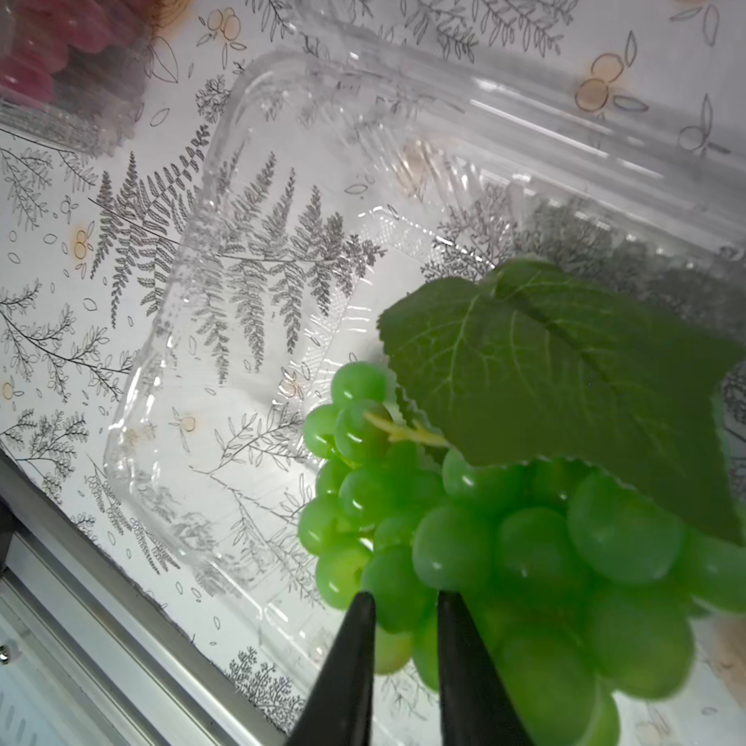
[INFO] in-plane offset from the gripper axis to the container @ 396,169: Left by 0.1 inches, up by 3.3 inches.
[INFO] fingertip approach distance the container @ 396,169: 4.2 inches.
